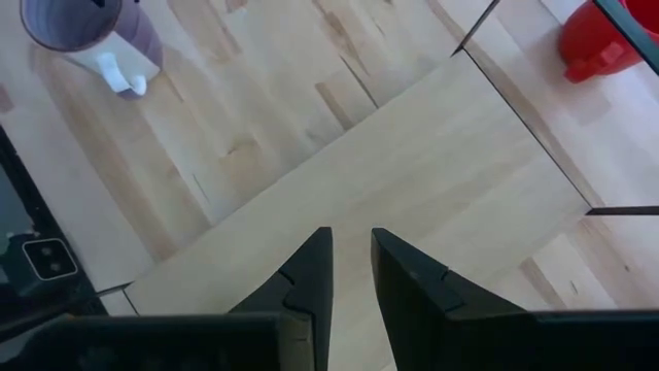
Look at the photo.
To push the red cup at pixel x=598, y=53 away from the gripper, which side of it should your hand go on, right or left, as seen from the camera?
left
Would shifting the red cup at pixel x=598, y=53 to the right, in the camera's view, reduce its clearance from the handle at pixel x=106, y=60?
no
